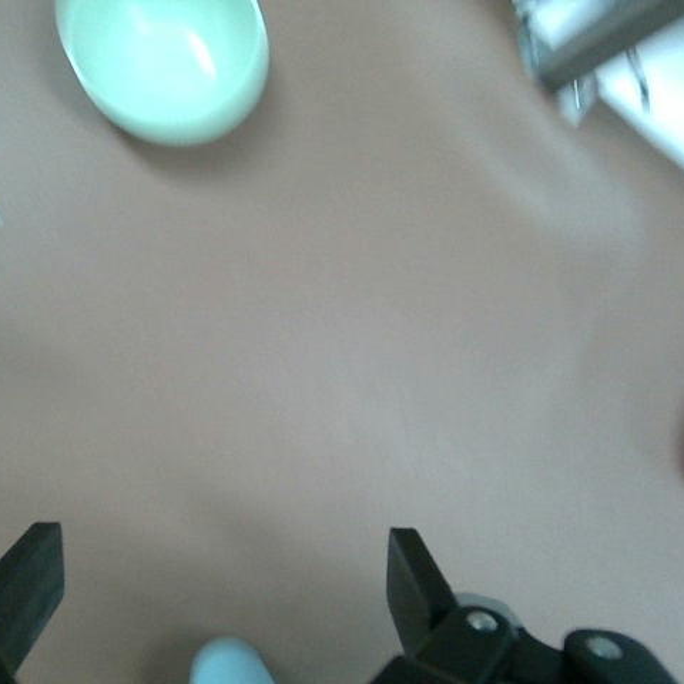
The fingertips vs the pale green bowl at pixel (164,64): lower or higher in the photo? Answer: Lower.
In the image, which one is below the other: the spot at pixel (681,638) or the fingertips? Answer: The spot at pixel (681,638).
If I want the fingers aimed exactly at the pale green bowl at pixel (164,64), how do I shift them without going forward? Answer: Left: 62 mm / up: 251 mm.
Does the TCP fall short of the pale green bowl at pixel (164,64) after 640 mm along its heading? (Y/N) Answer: N.
